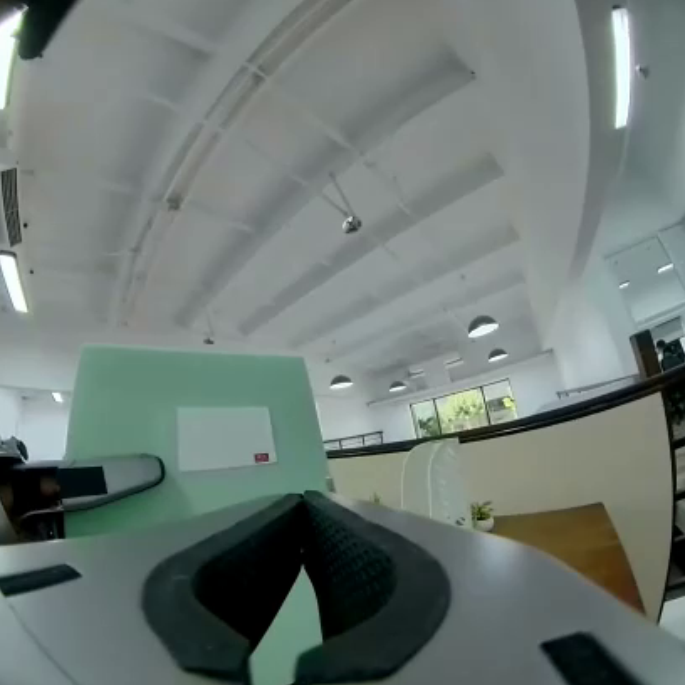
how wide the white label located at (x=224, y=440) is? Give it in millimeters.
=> 56 mm
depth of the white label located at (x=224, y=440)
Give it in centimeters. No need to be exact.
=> 22 cm
